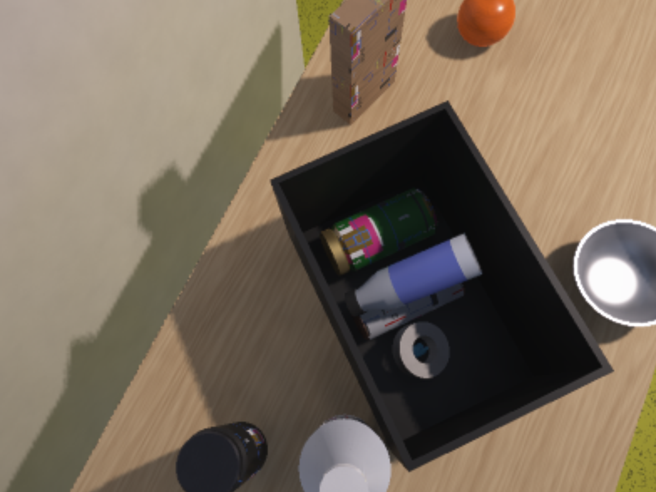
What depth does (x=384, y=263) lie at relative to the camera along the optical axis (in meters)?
0.645

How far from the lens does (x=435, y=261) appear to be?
513 mm

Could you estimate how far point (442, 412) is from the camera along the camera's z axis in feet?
1.927

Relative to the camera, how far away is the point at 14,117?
1.857 ft

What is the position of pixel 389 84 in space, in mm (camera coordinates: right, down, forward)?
(87, -226, 717)

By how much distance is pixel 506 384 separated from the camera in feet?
1.951

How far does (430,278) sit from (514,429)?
225mm

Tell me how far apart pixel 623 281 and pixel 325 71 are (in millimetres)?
487

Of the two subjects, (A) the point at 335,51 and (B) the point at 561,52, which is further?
(B) the point at 561,52

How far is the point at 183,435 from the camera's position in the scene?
59.3cm

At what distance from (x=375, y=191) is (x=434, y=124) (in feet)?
0.424

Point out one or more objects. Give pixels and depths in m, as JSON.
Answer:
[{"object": "box", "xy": [367, 42], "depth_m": 0.578}, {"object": "bottle", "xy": [415, 276], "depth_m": 0.518}]

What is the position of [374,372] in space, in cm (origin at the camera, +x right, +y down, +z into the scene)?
(5.7, 15.5, 60.4)

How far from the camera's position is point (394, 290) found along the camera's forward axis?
52.6 cm

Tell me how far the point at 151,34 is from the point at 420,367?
0.592 metres

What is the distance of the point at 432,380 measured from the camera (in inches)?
23.58
